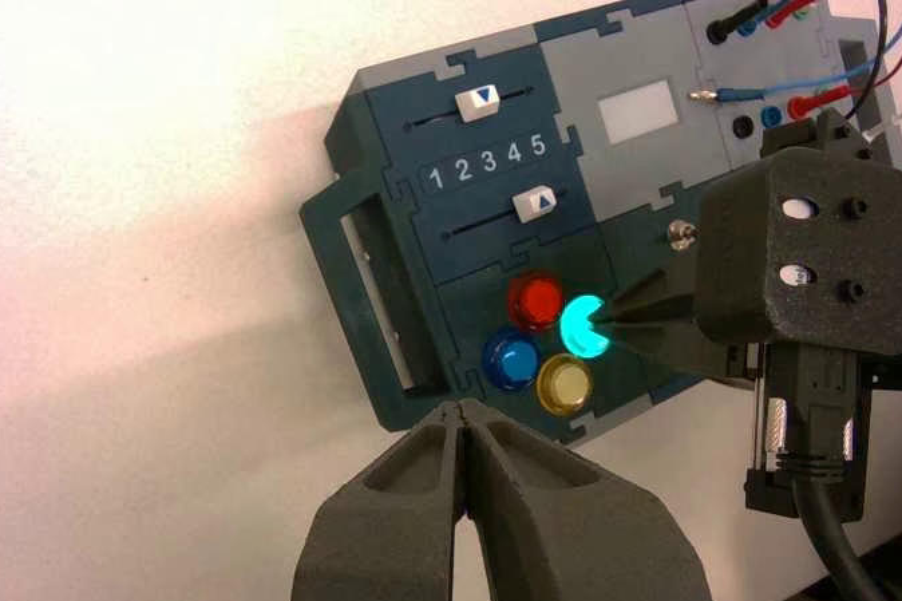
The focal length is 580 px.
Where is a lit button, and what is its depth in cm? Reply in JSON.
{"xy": [582, 329], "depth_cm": 30.8}
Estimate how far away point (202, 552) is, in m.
0.335
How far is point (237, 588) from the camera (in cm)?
34.4
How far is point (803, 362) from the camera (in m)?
0.140
